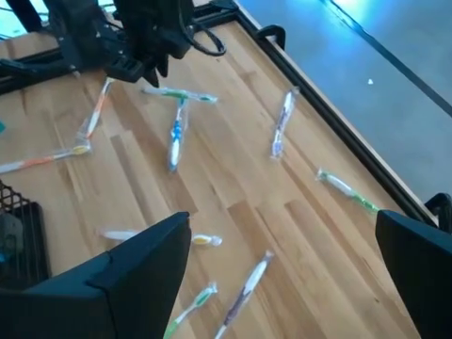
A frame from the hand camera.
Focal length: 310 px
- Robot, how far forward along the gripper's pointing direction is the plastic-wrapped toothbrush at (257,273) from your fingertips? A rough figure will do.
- I'd say 29 cm.
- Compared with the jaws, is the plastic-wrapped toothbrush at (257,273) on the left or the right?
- Hmm, left.
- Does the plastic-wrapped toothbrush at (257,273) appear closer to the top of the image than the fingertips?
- No.
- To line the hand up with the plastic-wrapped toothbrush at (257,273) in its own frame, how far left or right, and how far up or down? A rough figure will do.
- Shift 2 cm to the left and 27 cm down.
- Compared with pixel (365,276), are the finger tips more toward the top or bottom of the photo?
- The finger tips are closer to the top edge than pixel (365,276).
